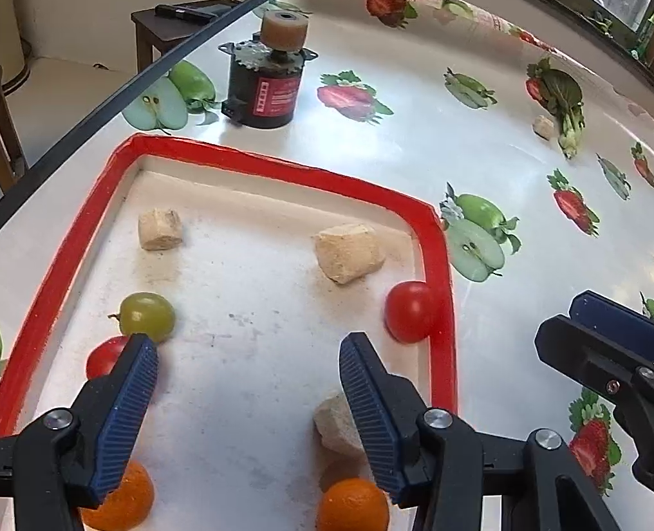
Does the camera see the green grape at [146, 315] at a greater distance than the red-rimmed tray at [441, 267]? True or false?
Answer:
false
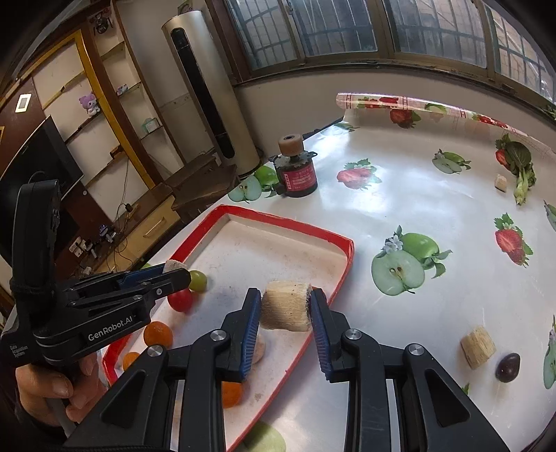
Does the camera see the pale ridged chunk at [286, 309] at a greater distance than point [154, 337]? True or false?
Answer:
false
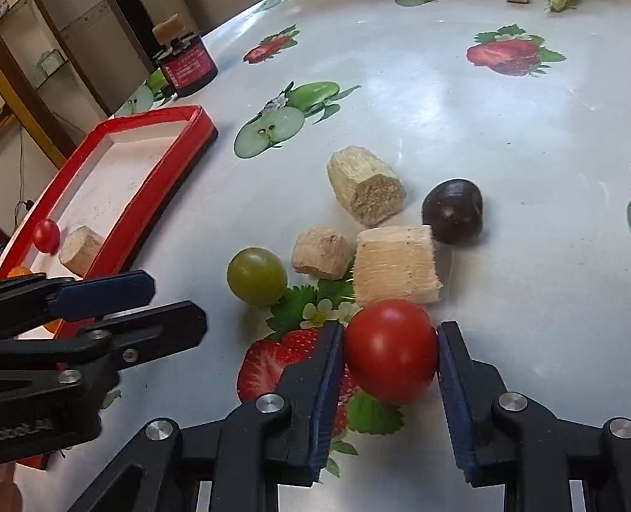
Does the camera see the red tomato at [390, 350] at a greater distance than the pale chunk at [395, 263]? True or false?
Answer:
false
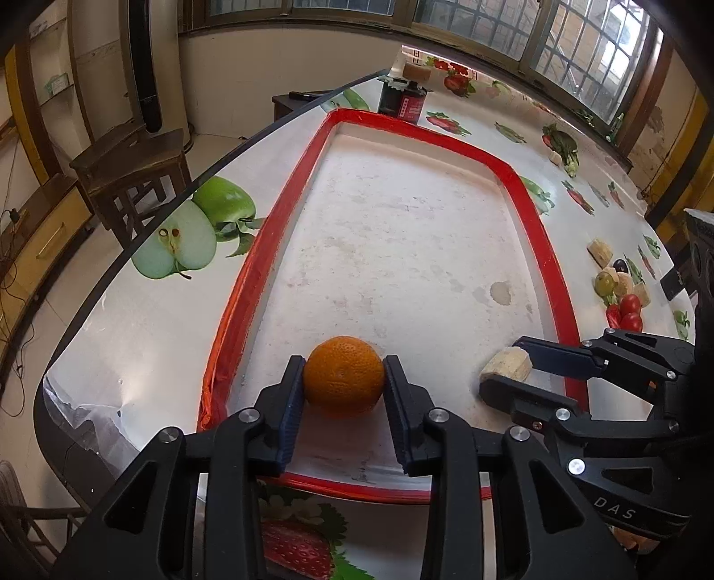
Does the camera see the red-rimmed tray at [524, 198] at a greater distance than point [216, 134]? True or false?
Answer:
false
